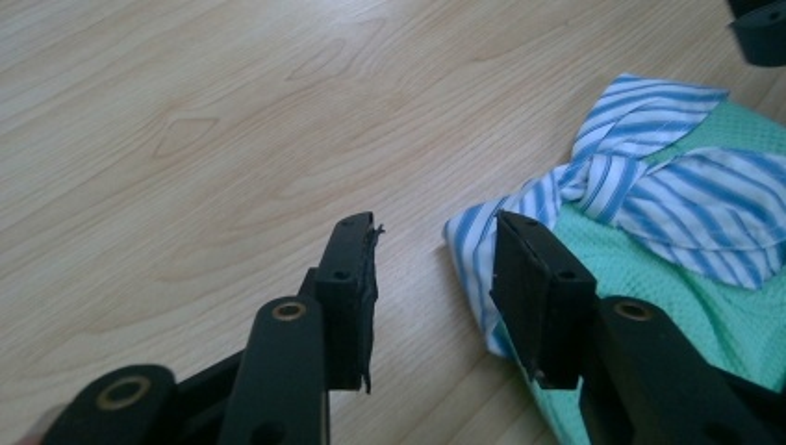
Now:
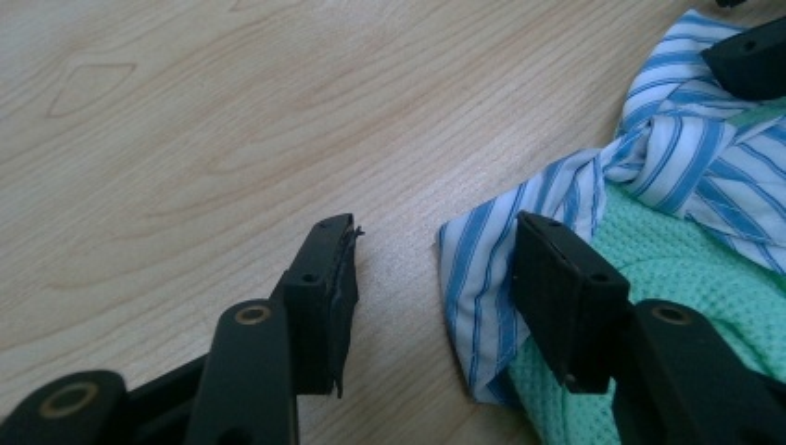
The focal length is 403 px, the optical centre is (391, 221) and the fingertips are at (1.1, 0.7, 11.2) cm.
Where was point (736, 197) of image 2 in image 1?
[648, 211]
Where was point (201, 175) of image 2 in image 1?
[268, 199]
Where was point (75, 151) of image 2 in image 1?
[174, 181]
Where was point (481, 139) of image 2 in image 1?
[474, 175]
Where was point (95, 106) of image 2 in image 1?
[189, 149]
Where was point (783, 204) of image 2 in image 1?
[680, 215]
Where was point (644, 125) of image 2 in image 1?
[586, 160]
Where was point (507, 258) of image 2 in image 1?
[489, 257]
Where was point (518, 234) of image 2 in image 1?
[497, 233]
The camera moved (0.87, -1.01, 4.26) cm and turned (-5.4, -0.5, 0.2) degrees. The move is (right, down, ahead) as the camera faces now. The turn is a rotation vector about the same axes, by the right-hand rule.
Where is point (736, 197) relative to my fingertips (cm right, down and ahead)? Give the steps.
Same point in image 1: (648, 211)
Lens distortion: small
Corrected for the turn = (648, 211) rotated by (5.4, 0.5, -0.2) degrees = (655, 172)
Disparity in x = 655 - 736 = -81 px
Pixels from centre = 655 - 391 = 264 px
Depth = (focal length · move right - pixels from centre · move ahead) / disparity = (403 · 0.87 - 264 · 4.26) / (-81) = (350.61 - 1124.64) / (-81) = -774.03 / (-81) = 9.6 cm
Right of the camera = (x - centre x) · depth / focal length = (736 - 391) · 9.6 / 403 = 8.2 cm
Down from the camera = (y - centre y) · depth / focal length = (197 - 221) · 9.6 / 403 = -0.6 cm
Offset = (right, down, depth) - fingertips = (8.2, -0.6, 9.6) - (1.1, 0.7, 11.2) = (7.1, -1.3, -1.6) cm
Is that point where the fingertips would close? no
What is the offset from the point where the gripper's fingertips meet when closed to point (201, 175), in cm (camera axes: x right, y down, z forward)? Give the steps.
Same point in image 1: (268, 199)
Lens distortion: small
Corrected for the turn = (268, 199) rotated by (5.4, 0.5, -0.2) degrees = (271, 161)
Disparity in x = 271 - 201 = 70 px
Pixels from centre = 271 - 391 = -120 px
Depth = (focal length · move right - pixels from centre · move ahead) / disparity = (403 · 0.87 - (-120) · 4.26) / 70 = (350.61 - (-511.2)) / 70 = 861.81 / 70 = 12.3 cm
Right of the camera = (x - centre x) · depth / focal length = (201 - 391) · 12.3 / 403 = -5.8 cm
Down from the camera = (y - centre y) · depth / focal length = (175 - 221) · 12.3 / 403 = -1.4 cm
Offset = (right, down, depth) - fingertips = (-5.8, -1.4, 12.3) - (1.1, 0.7, 11.2) = (-6.9, -2.1, 1.1) cm
Is that point where the fingertips would close? no
